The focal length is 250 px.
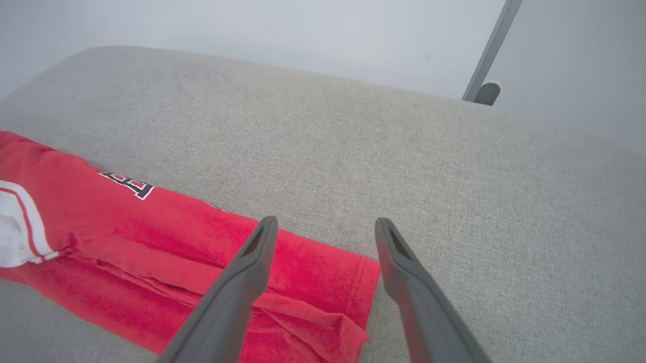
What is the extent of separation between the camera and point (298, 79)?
0.389m

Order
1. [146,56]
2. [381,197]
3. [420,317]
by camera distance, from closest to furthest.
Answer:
1. [420,317]
2. [381,197]
3. [146,56]

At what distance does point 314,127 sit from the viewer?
306 mm

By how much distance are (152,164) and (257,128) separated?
0.126m

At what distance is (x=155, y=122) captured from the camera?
0.326 metres

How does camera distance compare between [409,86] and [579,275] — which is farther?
[409,86]

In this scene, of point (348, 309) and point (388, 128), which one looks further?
point (388, 128)

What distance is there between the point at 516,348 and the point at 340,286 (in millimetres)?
136

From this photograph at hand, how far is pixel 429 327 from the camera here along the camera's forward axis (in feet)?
0.206

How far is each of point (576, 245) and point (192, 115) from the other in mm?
446

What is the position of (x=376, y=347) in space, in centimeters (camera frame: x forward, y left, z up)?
(18.0, -4.0, -12.2)

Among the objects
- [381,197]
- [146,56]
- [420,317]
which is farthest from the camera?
[146,56]

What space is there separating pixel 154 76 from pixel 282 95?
0.240 m

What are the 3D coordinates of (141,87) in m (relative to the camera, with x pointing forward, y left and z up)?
(0.387, 0.288, 0.151)

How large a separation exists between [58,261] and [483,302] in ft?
1.203

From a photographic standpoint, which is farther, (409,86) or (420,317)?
(409,86)

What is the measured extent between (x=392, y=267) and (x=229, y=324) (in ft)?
0.172

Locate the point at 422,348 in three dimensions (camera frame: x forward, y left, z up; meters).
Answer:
(0.062, -0.025, -0.042)

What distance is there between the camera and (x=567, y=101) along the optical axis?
535 mm

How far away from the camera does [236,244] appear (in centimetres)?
20.8

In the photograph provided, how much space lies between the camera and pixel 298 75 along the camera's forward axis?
40.0cm

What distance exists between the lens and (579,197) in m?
0.247

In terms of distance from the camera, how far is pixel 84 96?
1.266ft
